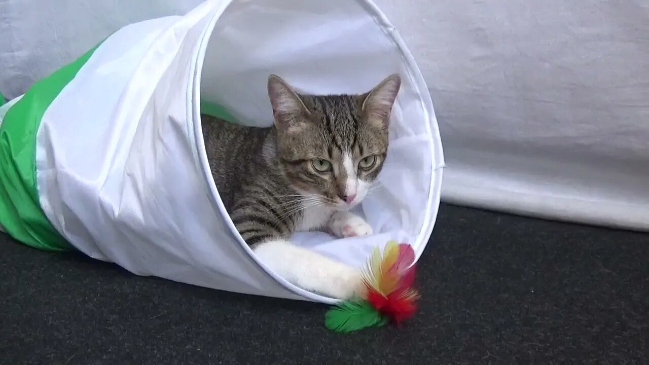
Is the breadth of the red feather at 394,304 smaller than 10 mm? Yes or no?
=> No
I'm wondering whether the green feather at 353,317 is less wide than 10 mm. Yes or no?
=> No
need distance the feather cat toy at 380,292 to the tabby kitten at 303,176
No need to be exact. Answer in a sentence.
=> The tabby kitten at 303,176 lies at a distance from the feather cat toy at 380,292 of about 150 mm.
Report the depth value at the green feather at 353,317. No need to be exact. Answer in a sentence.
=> From the viewpoint of this photo, the green feather at 353,317 is 721 mm away.
